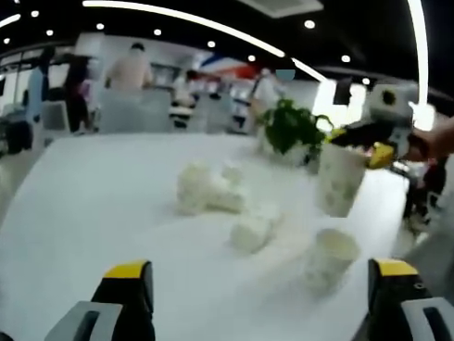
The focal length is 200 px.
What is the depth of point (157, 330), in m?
0.150
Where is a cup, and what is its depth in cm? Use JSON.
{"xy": [341, 172], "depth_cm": 21.7}
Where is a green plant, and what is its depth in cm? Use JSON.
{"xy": [289, 124], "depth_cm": 79.4}
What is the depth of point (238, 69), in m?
5.142
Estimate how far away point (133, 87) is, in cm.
181.1
